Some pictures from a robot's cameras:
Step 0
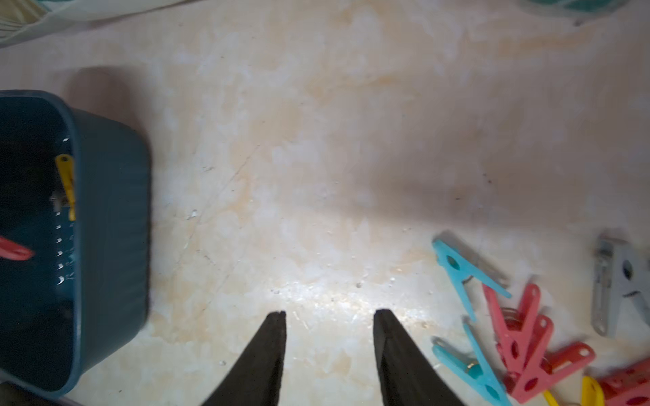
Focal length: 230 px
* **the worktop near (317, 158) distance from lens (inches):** 8
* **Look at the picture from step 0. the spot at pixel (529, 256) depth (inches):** 6
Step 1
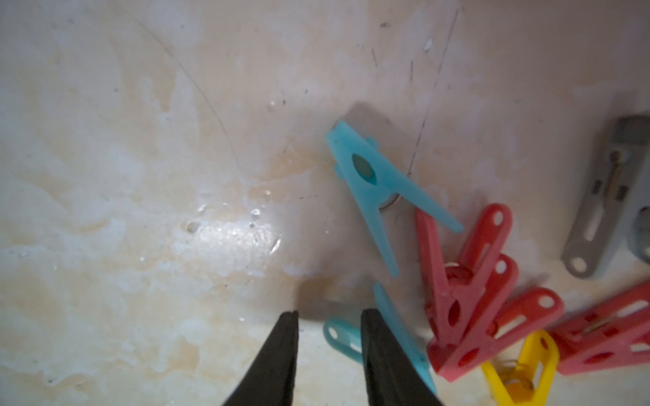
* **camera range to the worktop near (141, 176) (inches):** 3
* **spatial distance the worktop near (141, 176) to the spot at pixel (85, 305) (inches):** 3
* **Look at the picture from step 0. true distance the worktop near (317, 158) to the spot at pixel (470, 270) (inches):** 5
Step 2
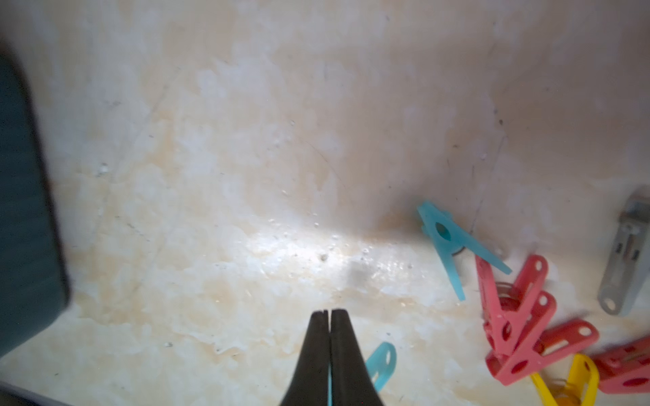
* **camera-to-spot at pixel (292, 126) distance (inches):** 5
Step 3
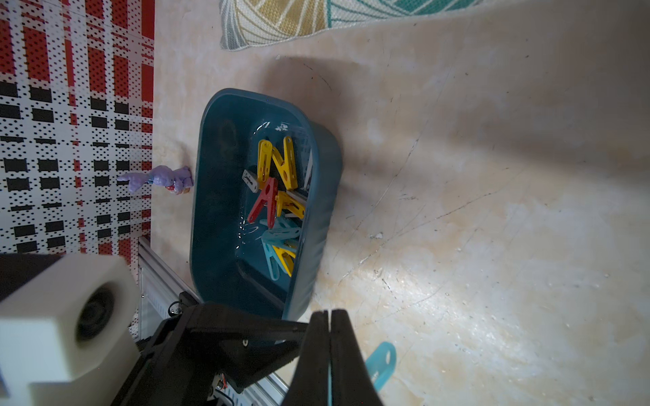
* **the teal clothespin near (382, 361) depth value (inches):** 9
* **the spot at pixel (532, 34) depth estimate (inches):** 6
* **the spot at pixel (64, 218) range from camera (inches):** 17
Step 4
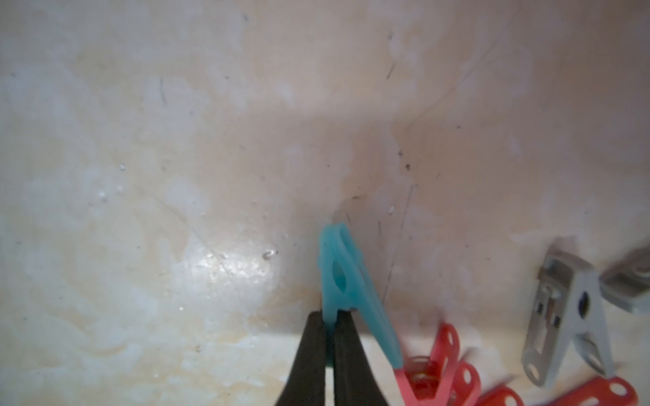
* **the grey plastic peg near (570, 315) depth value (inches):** 4
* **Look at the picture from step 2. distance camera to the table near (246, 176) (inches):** 6
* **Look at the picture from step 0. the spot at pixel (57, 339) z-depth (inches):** 10
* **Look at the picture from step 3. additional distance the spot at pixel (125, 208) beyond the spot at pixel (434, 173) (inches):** 13
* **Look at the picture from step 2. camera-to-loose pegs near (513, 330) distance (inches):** 5
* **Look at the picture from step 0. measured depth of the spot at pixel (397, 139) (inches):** 7
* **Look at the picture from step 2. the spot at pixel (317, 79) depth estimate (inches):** 5
